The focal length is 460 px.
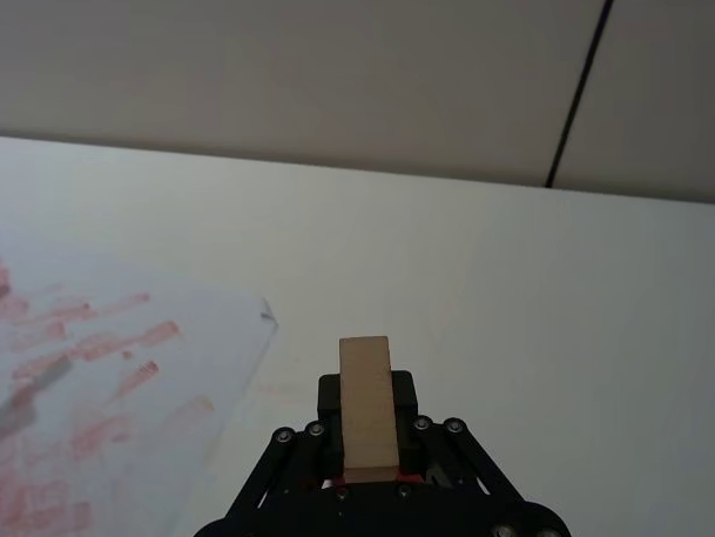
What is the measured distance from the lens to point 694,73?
287 millimetres

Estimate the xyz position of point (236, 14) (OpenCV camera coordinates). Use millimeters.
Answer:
(-85, -179, 322)

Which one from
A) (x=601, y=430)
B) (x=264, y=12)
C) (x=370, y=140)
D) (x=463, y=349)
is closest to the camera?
(x=601, y=430)

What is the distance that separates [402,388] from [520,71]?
251mm

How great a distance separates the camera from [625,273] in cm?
29.6

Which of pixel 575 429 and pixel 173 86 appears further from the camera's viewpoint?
pixel 173 86

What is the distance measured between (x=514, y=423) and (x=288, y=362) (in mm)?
127

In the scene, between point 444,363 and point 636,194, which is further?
point 636,194

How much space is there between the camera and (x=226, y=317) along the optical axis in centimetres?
28.3

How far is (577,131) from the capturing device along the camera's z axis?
328mm

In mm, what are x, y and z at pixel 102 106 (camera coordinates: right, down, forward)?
(-226, -144, 405)

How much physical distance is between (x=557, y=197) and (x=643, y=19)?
121 mm

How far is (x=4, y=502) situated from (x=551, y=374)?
0.286 m

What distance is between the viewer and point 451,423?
0.142m

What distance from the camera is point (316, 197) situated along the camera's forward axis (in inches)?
13.83

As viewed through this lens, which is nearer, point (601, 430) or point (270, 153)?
point (601, 430)

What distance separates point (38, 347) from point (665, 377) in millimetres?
361

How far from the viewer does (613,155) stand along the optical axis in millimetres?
336

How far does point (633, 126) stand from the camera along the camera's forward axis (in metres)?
0.318

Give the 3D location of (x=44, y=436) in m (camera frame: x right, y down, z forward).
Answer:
(-0.166, 0.089, 0.241)

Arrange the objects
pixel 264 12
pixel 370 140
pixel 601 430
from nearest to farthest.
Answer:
1. pixel 601 430
2. pixel 264 12
3. pixel 370 140

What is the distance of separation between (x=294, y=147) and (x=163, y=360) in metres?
0.209

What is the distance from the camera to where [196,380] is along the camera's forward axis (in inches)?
10.17
